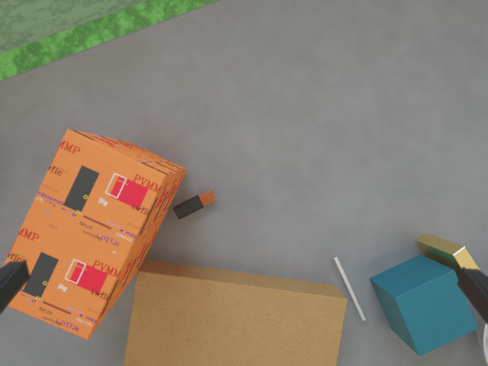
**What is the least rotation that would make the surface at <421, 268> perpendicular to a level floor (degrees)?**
0 deg

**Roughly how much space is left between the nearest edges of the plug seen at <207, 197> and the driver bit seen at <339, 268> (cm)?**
13.8 cm

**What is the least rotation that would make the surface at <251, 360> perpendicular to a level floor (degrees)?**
90 deg

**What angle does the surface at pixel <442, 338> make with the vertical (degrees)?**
90 deg

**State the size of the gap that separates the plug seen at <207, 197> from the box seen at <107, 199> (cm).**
0.4 cm

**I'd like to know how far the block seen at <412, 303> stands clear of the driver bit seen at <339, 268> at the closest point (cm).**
2.0 cm

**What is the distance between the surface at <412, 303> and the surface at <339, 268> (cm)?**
7.8 cm

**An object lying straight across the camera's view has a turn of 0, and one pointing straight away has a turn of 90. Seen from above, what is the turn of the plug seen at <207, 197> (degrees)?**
27 deg

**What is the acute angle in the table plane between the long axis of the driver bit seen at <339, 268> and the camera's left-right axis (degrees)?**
65 deg

